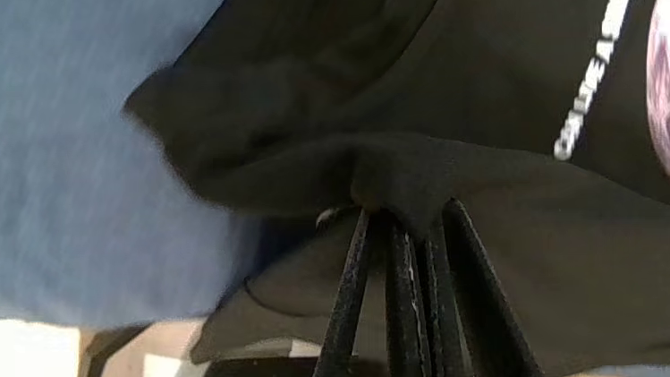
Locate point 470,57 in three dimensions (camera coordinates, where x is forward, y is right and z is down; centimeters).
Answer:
(19.5, 4.5, -4.3)

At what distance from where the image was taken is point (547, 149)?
218 millimetres

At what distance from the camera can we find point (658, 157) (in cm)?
23.2

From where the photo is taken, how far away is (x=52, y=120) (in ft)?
0.541

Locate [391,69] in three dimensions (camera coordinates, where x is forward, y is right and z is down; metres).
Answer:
(0.186, 0.018, -0.037)

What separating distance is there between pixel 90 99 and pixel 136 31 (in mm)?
23

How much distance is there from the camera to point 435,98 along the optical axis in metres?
0.196

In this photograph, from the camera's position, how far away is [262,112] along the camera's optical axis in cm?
16.9

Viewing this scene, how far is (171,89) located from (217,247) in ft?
0.189

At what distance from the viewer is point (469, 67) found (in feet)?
0.644

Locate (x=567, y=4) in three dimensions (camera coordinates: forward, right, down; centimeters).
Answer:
(20.0, 8.0, -6.3)

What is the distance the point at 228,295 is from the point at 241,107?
7.3 centimetres

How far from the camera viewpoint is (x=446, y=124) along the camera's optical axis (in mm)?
201

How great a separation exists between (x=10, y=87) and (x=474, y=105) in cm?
14.1

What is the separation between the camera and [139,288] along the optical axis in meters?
0.203

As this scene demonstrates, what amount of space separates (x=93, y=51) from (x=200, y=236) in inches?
2.60

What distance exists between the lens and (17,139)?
165 mm

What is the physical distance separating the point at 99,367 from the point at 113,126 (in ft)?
1.370

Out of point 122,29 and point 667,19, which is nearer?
point 122,29
